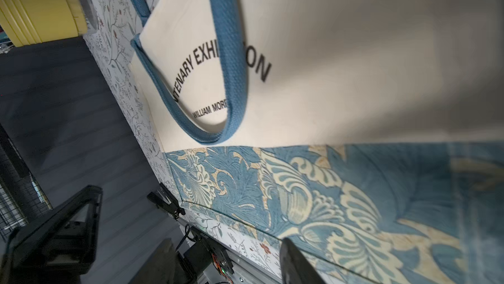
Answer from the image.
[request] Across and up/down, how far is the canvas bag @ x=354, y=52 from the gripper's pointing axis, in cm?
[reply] Shift 5.4 centimetres to the right and 8.4 centimetres up.
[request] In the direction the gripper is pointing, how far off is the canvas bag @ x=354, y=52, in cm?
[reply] Something like 2.7 centimetres.
